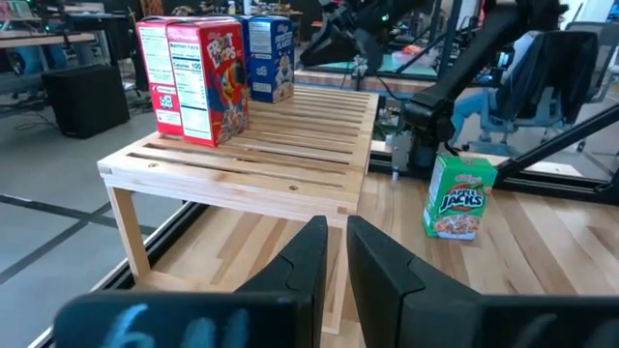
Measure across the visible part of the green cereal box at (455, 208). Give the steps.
Physical span ≈ 12.7 cm
Opposite edges: (449, 237), (468, 157)
Span in pixels = √((468 - 449)² + (237 - 157)²) = 82 px
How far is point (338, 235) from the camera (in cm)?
48.1
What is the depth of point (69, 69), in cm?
280.7
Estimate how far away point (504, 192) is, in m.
0.618
